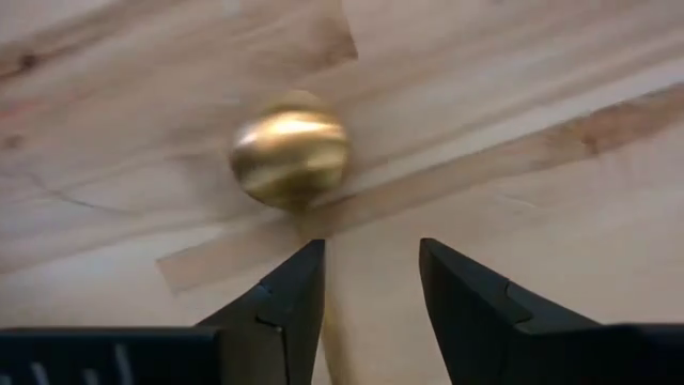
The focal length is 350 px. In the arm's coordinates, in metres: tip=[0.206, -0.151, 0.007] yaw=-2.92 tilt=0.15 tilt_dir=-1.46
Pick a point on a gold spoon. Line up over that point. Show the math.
Gold spoon: pixel (291, 153)
Where the gripper would land: (370, 234)
Offset right in the image ≈ -0.027 m
Offset up in the image ≈ 0.032 m
Image right, in the arm's axes = (cos(yaw), sin(yaw)) = (cos(-2.92), sin(-2.92)) = (-0.976, -0.220)
Image up, in the arm's axes = (-sin(yaw), cos(yaw)) = (0.220, -0.976)
Move = offset right · image right + offset up · image up = -0.027 · (-0.976, -0.220) + 0.032 · (0.220, -0.976) = (0.033, -0.025) m
New position = tip + move = (0.206, -0.151) + (0.033, -0.025) = (0.239, -0.176) m
Distance to move = √(0.033² + (-0.025)²) = 0.041 m
Lined up already (within 0.02 m)? 0.041 ≥ 0.02, so no
